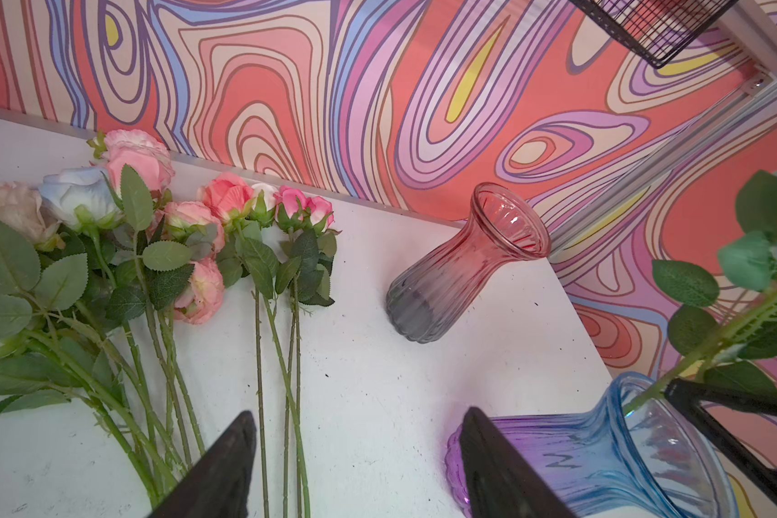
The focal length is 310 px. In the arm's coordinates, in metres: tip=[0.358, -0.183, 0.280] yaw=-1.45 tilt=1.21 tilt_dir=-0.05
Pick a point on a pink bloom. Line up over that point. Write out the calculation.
Pink bloom: pixel (197, 304)
Spot straight below the gripper: (232, 503)
Gap right in the picture ≈ -0.079 m
Gap up in the picture ≈ 0.153 m
Picture right, in the arm's axes = (cos(yaw), sin(yaw)) = (cos(-1.45), sin(-1.45)) = (0.121, -0.993)
Picture up, in the arm's axes = (-sin(yaw), cos(yaw)) = (0.993, 0.121)
Move = gap right · picture right + gap up · picture up = -0.079 · (0.121, -0.993) + 0.153 · (0.993, 0.121) = (0.142, 0.097) m
New position = tip + move = (0.358, -0.183) + (0.142, 0.097) = (0.500, -0.086) m
Distance to move = √(0.142² + 0.097²) = 0.172 m
Lined up already (within 0.02 m)? 0.172 ≥ 0.02, so no
